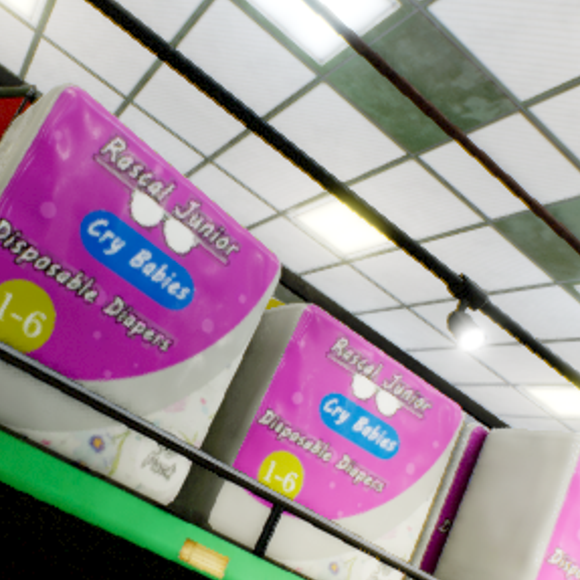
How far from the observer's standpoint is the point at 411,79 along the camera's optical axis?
177 inches

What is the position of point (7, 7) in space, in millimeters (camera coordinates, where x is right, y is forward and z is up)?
(-2333, 5335, 2268)

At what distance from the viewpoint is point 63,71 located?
19.2ft

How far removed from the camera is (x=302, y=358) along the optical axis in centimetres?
127

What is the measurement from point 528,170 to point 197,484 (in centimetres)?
417

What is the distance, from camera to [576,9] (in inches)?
147

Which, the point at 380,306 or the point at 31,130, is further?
the point at 380,306

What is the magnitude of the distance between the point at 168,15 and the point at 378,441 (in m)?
4.20

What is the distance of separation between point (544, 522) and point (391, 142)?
4.09m

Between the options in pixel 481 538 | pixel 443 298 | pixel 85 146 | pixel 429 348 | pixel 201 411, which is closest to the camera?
pixel 85 146

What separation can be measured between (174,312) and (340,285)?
21.3ft

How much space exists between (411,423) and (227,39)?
3.97m

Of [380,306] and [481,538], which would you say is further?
[380,306]

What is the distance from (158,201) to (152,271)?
0.36 ft

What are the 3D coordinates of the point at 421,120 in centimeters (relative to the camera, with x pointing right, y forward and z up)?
(82, 479, 109)

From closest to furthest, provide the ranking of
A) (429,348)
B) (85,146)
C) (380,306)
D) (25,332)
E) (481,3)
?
(25,332) < (85,146) < (481,3) < (380,306) < (429,348)

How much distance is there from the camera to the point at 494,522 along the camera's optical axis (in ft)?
4.47

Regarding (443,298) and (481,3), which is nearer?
(481,3)

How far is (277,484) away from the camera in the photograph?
1207 mm

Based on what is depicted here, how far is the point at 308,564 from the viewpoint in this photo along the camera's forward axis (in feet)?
4.01

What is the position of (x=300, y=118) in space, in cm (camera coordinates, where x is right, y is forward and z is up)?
(2, 522, 125)

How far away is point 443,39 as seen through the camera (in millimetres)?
4159

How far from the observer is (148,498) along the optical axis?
99 centimetres
